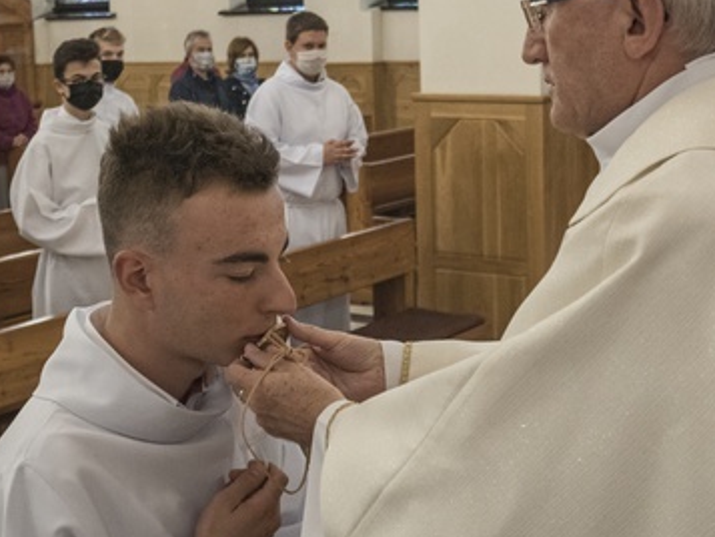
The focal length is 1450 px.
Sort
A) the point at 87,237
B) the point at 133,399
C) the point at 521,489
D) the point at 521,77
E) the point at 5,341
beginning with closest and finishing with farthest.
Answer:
the point at 521,489 → the point at 133,399 → the point at 5,341 → the point at 87,237 → the point at 521,77

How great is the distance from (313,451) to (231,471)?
28 cm

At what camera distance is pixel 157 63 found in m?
16.2

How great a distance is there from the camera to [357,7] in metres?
14.5

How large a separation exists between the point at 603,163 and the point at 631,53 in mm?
191

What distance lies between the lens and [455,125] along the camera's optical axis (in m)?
7.88

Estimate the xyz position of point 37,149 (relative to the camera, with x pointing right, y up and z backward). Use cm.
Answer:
(-141, 52, -636)

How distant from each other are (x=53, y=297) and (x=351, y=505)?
4.87 metres

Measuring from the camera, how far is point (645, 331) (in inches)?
63.8

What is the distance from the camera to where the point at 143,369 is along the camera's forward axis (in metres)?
2.02

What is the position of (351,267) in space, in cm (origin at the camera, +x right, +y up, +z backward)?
(-3, 1, -694)

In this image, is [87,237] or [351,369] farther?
[87,237]

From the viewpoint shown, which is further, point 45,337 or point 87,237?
point 87,237

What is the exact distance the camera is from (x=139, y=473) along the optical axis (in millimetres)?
1949

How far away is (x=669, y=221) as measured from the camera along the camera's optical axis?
1.64 m

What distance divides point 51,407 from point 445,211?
20.1 ft

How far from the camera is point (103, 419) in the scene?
194cm

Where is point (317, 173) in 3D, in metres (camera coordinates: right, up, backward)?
(-0.21, 0.51, -7.71)

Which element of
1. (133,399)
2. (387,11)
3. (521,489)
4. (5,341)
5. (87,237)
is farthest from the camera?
(387,11)

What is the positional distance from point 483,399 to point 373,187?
24.6 feet

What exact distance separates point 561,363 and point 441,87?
6414 millimetres

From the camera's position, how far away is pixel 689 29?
1825 millimetres

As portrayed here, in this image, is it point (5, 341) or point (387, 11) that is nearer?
point (5, 341)
